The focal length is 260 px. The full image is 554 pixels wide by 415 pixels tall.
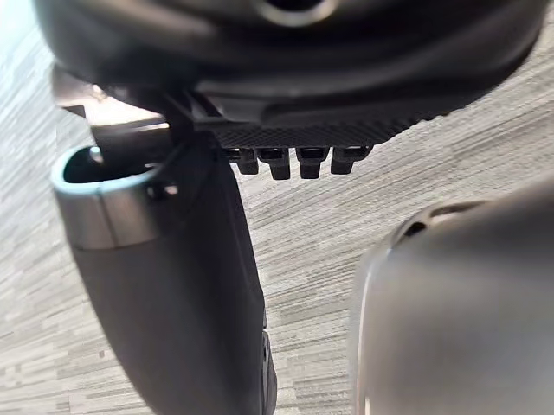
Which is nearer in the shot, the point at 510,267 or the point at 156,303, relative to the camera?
the point at 156,303

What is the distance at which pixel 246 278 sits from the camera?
0.07 meters

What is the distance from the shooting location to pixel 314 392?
58.5cm

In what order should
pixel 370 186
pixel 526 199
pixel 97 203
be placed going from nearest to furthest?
pixel 97 203 < pixel 526 199 < pixel 370 186

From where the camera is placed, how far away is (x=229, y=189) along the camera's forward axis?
0.204 feet

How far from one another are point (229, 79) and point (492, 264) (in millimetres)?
114

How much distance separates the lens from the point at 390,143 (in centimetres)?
59.5

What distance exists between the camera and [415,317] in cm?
10.0

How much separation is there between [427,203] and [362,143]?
21.39 inches

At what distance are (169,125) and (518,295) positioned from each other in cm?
11.5

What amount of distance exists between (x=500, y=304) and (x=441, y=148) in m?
0.55

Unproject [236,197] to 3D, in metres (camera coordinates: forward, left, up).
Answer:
(0.067, 0.012, 0.004)

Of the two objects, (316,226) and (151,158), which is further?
(316,226)

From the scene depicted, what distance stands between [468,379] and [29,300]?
1.63 m

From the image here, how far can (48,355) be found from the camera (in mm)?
1021

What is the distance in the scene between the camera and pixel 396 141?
1.933 feet

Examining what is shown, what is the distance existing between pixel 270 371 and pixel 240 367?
0.03 m

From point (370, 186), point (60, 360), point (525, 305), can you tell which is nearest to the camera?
point (525, 305)

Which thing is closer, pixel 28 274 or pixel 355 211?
pixel 355 211

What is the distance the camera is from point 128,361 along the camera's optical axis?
53 millimetres

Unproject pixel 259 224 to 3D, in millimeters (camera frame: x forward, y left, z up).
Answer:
(713, 63, -36)

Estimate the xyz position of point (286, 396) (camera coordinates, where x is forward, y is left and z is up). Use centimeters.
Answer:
(61.1, -0.9, -43.2)

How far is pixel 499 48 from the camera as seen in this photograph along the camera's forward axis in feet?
0.15
